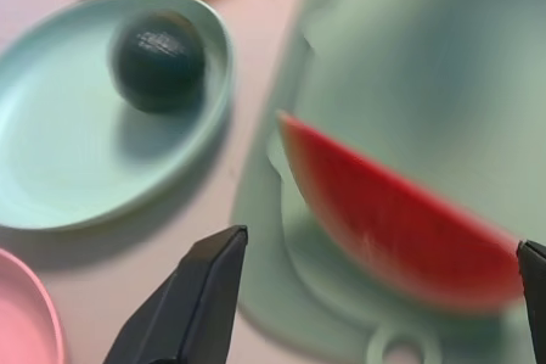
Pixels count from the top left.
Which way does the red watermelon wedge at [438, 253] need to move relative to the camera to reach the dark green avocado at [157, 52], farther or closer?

farther

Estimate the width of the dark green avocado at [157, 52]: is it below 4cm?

no

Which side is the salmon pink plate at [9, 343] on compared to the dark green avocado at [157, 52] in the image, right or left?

left

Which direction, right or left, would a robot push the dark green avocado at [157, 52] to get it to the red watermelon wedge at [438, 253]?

right

